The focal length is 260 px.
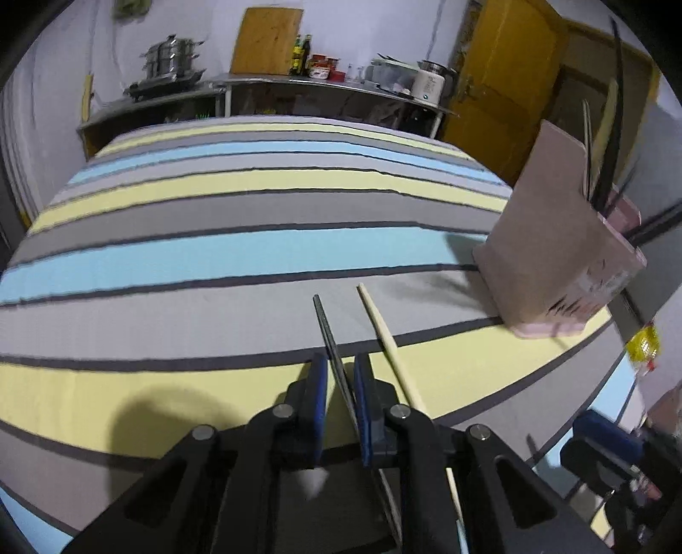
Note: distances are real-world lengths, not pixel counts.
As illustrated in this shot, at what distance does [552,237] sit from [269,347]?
184mm

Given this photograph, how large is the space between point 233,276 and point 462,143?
162.3 centimetres

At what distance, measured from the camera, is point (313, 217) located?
0.660 feet

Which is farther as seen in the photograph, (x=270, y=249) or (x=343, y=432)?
(x=270, y=249)

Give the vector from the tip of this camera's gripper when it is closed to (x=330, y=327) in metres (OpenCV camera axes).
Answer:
(-0.003, -0.016, 0.010)

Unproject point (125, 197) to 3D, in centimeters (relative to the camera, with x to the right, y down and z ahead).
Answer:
(-20.9, -9.4, 18.5)

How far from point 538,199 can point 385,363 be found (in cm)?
15.2

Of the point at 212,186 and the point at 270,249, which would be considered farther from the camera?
the point at 212,186

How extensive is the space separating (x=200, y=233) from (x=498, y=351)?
0.224m

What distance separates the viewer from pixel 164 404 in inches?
3.79

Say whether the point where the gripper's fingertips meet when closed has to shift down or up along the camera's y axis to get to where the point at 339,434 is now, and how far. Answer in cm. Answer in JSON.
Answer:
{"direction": "down", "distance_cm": 2.9}

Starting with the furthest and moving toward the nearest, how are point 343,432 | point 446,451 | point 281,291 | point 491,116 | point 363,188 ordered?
1. point 491,116
2. point 363,188
3. point 281,291
4. point 343,432
5. point 446,451

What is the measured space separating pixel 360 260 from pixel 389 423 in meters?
0.122

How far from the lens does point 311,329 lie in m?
0.138

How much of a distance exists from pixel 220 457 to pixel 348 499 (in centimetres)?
6.1

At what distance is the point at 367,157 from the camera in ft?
1.024

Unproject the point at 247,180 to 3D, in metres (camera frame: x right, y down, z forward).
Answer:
(-0.086, -0.108, 0.225)

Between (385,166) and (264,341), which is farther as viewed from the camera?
(385,166)

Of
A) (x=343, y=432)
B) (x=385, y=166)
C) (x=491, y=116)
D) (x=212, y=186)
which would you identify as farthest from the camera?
(x=491, y=116)

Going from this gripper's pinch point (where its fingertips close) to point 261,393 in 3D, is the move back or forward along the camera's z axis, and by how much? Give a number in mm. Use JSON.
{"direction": "back", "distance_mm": 18}

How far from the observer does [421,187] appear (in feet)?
0.920

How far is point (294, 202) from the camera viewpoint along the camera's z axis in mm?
210

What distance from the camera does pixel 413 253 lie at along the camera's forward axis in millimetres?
195

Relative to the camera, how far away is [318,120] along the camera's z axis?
1.334 ft

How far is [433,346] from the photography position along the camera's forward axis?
14.4 cm

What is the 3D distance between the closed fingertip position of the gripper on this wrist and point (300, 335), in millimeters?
23

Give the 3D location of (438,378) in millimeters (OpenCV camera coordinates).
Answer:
(55, 47, 131)
